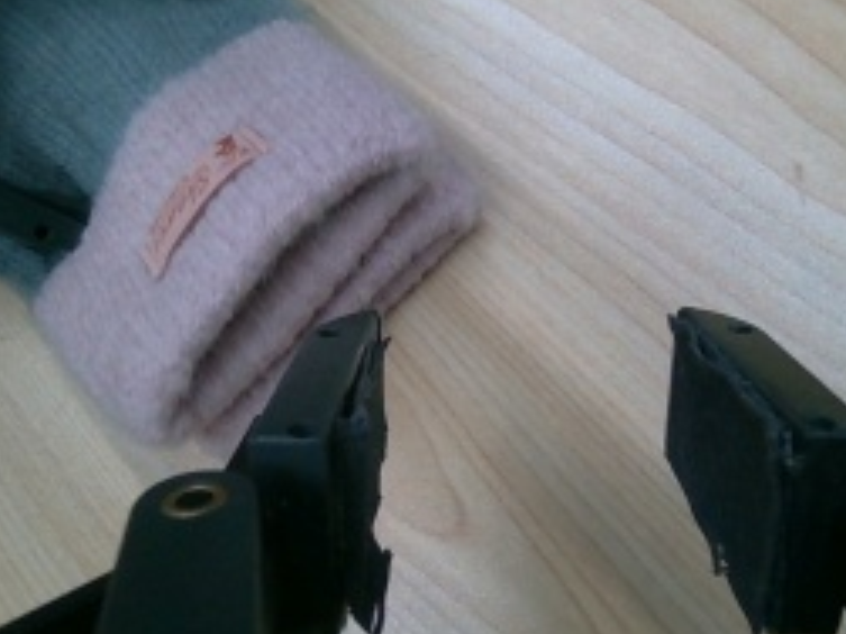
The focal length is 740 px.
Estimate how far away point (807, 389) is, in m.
0.08
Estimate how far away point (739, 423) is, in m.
0.08
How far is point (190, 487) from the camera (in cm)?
6.8
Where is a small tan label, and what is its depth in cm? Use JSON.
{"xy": [244, 143], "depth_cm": 13.4}
